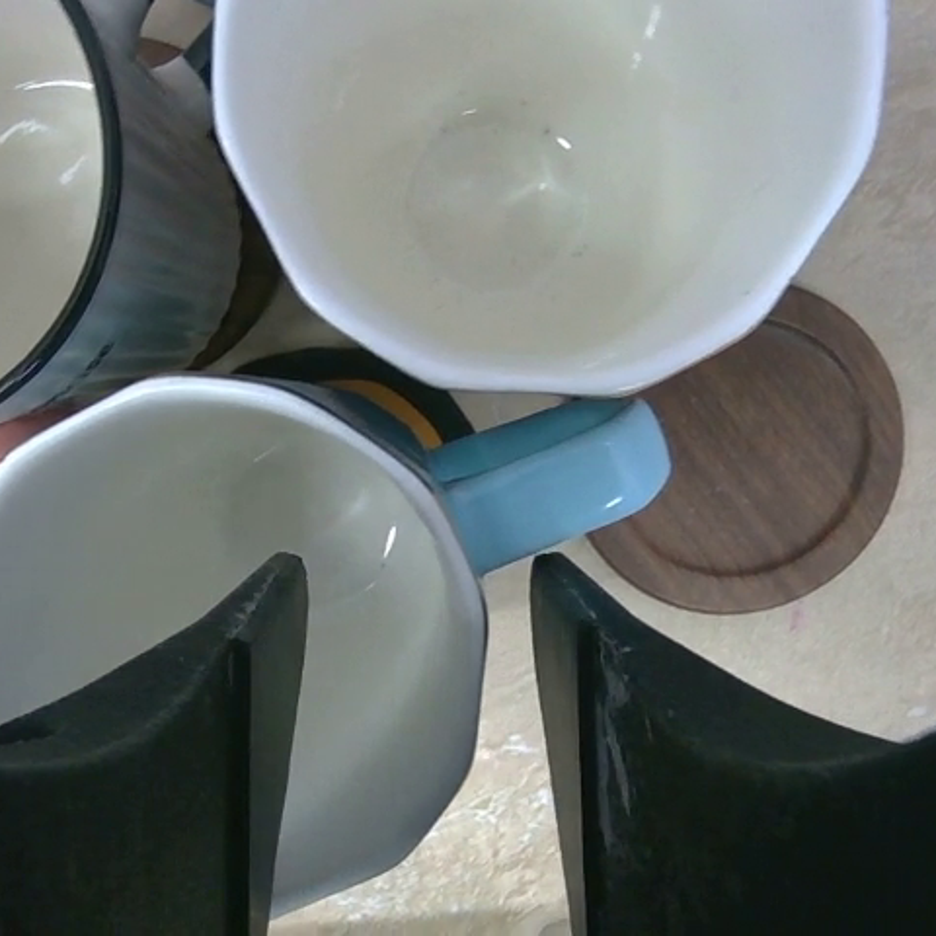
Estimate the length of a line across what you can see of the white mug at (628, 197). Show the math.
Actual size ≈ 7.5 cm
Edge pixels: (248, 197), (845, 197)
Size in pixels = 845 − 248 = 597 px
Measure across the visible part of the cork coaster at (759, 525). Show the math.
Actual size ≈ 8.8 cm
Edge pixels: (616, 571), (892, 377)
Size in pixels = √((892 − 616)² + (571 − 377)²) = 337 px
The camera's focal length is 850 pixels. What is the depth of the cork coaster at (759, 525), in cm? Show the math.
Depth = focal length × actual size ÷ size in pixels = 850 × 8.8 ÷ 337 = 22.2 cm
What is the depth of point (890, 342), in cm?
22.5
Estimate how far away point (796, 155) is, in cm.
11.0
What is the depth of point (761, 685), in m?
0.241
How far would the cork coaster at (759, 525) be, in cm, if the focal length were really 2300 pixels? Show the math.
Depth = focal length × actual size ÷ size in pixels = 2300 × 8.8 ÷ 337 = 60.1 cm
